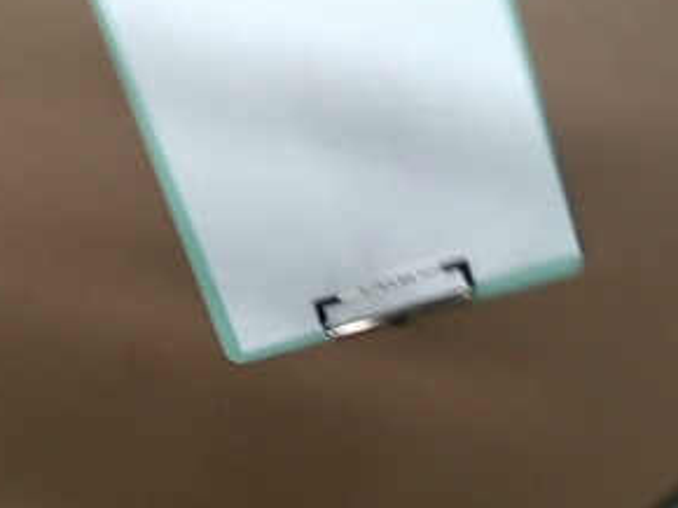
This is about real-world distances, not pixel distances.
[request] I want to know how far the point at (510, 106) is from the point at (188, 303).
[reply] Approx. 0.225 m
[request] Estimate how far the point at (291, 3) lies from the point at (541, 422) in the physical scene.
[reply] Approx. 0.297 m
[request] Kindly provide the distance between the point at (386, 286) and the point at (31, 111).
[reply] Approx. 0.239 m
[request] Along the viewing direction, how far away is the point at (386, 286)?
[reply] Approx. 0.551 m
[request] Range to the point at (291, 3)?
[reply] Approx. 0.505 m
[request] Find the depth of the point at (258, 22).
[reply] Approx. 0.508 m
